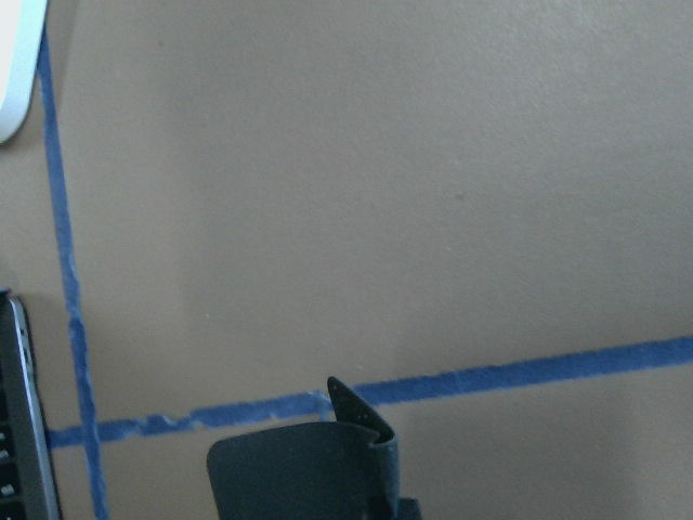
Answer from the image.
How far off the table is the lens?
around 8.5 inches
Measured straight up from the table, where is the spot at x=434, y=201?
around 0.0 inches
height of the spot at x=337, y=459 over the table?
around 2.8 inches
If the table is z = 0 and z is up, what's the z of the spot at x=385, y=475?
around 2.8 inches
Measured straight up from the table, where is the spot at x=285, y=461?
around 2.8 inches
